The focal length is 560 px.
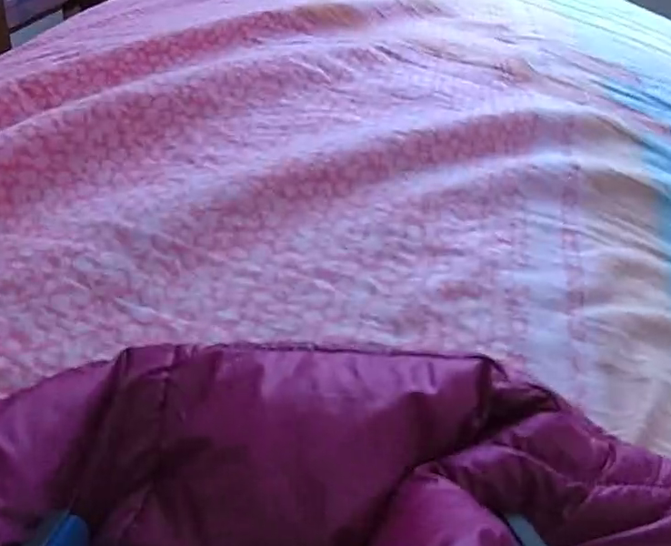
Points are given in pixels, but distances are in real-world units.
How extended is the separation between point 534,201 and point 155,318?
0.463 ft

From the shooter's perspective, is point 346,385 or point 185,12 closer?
point 346,385

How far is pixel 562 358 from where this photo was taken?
0.464ft

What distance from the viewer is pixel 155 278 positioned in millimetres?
138

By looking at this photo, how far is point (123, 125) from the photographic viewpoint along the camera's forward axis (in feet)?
0.616

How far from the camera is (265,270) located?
0.146 m

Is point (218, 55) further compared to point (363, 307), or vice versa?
point (218, 55)

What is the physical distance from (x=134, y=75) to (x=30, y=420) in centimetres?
18.4

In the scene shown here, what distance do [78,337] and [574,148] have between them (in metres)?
0.223

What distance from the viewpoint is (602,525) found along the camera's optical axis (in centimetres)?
9.6

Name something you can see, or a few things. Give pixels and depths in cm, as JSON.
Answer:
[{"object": "magenta puffer jacket", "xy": [293, 506], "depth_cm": 8.5}, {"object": "bed cover", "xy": [248, 160], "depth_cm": 18.3}]

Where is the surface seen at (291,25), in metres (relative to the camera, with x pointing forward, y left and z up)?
(0.305, 0.022, 0.148)

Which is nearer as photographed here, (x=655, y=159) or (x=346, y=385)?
(x=346, y=385)

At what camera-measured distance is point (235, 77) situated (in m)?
0.226

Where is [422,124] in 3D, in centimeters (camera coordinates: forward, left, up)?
(22.1, -3.6, 6.2)

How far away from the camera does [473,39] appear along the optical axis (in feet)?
1.191

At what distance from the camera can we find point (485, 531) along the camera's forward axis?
0.277ft

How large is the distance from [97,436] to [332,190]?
4.35 inches
